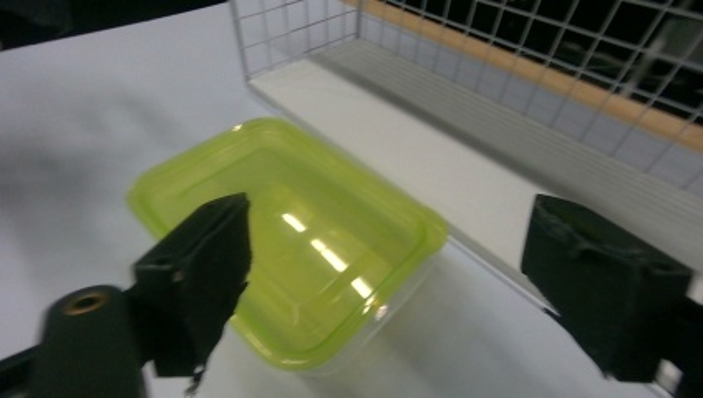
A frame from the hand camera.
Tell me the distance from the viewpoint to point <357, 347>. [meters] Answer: 0.192 meters
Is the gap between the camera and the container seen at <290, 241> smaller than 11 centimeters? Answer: no
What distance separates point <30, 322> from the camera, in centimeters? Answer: 19.5 centimeters
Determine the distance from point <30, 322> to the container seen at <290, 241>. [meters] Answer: 0.147 meters
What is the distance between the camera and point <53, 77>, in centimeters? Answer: 36.7 centimeters
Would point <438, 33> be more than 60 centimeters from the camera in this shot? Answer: no
